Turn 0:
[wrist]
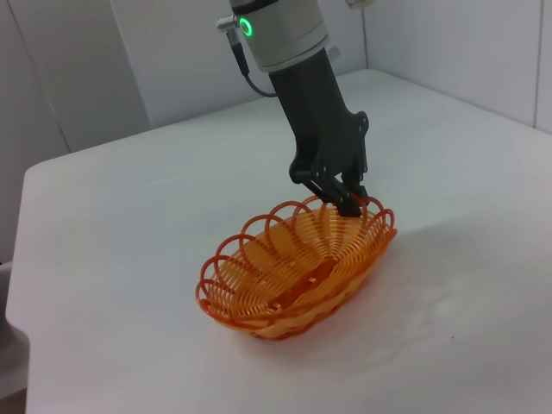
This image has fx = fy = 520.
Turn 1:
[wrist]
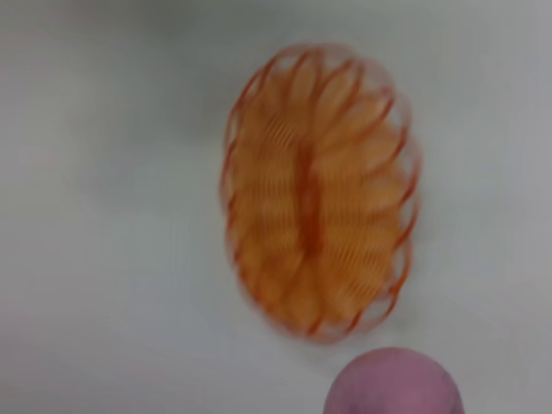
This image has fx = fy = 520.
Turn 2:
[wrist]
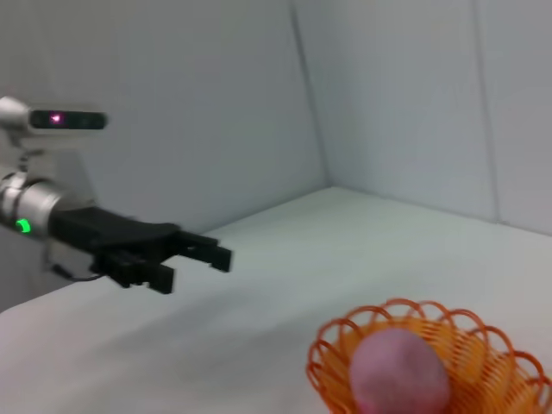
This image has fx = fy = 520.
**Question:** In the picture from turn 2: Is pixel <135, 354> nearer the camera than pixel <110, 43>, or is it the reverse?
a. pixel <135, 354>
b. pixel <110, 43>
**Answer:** a

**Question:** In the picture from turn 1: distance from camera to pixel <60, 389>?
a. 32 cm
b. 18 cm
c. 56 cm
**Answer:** a

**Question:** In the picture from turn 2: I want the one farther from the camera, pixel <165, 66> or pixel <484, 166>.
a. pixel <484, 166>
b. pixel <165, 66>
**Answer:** b

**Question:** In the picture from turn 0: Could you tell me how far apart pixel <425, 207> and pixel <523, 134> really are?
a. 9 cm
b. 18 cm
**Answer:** b

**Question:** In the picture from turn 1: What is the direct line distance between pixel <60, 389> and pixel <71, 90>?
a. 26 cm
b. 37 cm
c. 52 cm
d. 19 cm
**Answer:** d

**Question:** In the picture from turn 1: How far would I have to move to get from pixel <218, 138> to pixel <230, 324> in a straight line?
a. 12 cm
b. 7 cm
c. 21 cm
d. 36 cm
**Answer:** a

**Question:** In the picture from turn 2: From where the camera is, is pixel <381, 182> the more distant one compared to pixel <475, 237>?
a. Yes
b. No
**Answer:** a

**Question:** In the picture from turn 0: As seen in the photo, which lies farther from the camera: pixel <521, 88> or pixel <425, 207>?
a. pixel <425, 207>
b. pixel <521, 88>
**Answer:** b

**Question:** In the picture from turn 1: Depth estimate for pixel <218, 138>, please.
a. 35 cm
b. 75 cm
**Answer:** a

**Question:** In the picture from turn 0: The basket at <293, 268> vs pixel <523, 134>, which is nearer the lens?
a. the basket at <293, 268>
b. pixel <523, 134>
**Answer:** a

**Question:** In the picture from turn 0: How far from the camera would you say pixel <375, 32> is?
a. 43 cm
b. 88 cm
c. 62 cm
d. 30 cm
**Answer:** b

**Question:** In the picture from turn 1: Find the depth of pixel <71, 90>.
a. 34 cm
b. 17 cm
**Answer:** a

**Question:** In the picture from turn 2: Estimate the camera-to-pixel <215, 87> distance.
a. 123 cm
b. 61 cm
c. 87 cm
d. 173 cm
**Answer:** c

